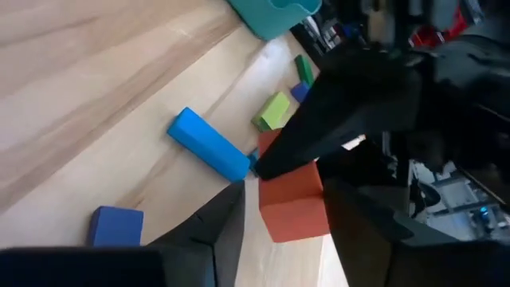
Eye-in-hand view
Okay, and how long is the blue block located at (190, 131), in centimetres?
8
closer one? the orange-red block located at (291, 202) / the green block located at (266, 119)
orange-red block
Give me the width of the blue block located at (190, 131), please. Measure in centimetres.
3
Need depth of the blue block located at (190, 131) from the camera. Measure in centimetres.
21
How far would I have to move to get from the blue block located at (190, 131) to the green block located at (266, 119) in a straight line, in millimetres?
108
